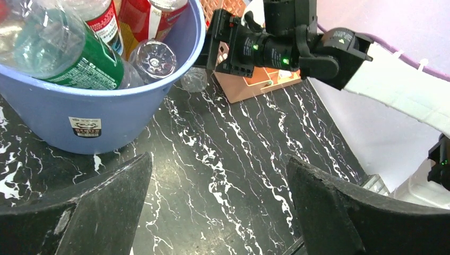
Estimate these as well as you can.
- From the camera's view, to sweep the bottle seen at (53, 50) away from the gripper, do you sweep to the left?
- Yes.
- Would shifting the gripper slightly rightward, as seen by the camera, bring it nearer to the bottle seen at (53, 50)?
- No.
- If the camera turned toward the blue bin seen at (45, 103) and badly overshot, from which edge of the view would the blue bin seen at (45, 103) leave, right or left?
- Right.
